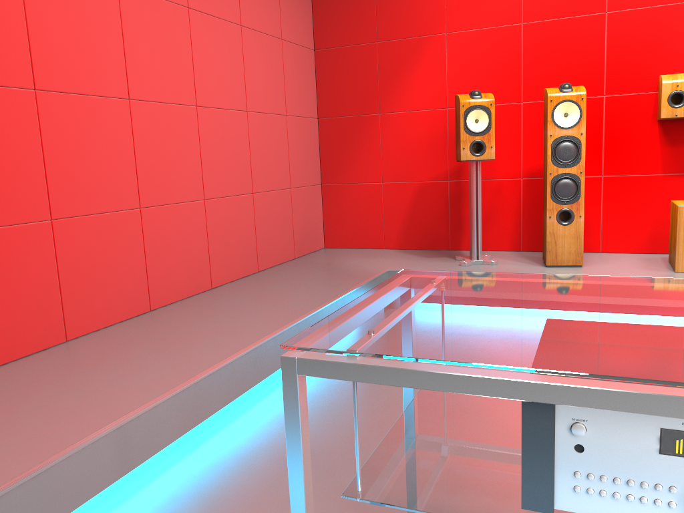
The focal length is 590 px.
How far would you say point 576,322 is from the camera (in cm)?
84

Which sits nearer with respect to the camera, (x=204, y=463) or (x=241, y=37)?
(x=204, y=463)

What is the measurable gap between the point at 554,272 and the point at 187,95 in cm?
222

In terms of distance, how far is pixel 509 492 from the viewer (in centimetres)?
80

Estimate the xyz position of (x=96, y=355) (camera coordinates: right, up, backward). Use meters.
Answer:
(-0.93, -0.37, -2.23)

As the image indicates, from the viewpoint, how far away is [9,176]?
2.17 m

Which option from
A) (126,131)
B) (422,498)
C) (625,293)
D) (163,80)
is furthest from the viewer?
(163,80)

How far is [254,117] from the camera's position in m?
3.70

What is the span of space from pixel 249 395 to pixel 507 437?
5.34 feet

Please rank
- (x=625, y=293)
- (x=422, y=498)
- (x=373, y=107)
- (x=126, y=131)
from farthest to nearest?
(x=373, y=107), (x=126, y=131), (x=625, y=293), (x=422, y=498)

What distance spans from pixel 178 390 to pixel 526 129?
300 cm

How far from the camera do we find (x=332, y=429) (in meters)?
2.08

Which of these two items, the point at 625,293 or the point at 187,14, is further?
the point at 187,14

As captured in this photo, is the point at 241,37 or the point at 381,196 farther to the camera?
the point at 381,196

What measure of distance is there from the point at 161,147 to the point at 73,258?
75 cm

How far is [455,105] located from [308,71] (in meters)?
1.22

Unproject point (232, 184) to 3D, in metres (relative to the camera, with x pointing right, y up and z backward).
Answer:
(-0.65, 0.43, -3.48)

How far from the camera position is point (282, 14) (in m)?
3.99

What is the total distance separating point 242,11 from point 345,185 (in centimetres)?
148

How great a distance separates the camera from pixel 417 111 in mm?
4209

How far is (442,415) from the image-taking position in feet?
3.43

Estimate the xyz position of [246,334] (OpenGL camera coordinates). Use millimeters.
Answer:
(-388, -317, -2412)

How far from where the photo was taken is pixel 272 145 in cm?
391
